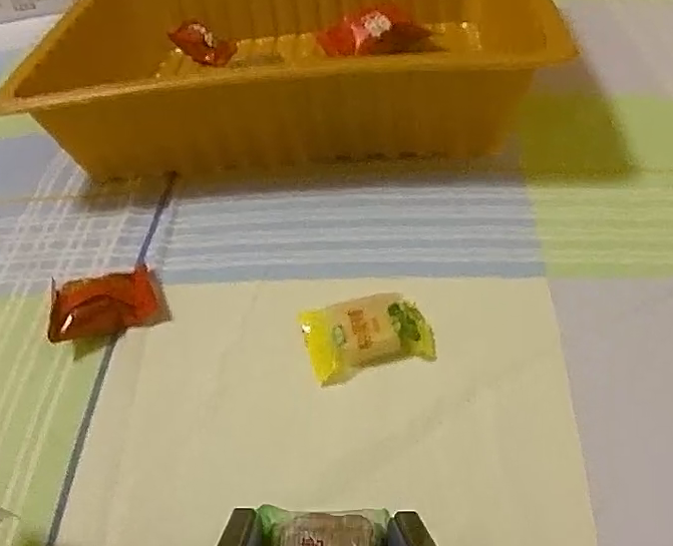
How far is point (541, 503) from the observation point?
213 mm

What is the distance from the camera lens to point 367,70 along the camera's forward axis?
0.985 feet

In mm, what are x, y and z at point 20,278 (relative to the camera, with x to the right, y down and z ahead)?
(-147, 0, 329)

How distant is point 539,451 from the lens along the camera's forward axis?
0.23 meters

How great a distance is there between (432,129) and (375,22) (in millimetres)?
120

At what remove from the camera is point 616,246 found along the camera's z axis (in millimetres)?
297

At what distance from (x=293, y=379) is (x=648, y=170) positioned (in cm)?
19.9

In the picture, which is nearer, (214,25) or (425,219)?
(425,219)

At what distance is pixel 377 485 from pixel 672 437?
99mm

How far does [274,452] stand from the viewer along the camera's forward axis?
23.9cm

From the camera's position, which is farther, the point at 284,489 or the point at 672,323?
the point at 672,323

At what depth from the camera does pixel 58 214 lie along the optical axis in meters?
0.36

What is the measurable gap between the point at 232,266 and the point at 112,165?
4.09 inches

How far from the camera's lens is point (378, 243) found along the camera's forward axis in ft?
1.03

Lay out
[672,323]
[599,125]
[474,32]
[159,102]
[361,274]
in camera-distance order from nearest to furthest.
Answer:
[672,323] < [361,274] < [159,102] < [599,125] < [474,32]

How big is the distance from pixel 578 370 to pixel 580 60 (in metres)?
0.24

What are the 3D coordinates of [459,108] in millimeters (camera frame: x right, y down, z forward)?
(54, -74, 326)

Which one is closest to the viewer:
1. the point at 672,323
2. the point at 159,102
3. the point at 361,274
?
the point at 672,323

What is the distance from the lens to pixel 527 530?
20.7 centimetres

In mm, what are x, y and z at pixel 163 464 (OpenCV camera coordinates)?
(-58, 63, 241)

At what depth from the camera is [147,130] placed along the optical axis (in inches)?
13.57

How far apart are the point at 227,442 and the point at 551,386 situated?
0.11 m

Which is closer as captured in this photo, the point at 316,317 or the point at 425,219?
the point at 316,317
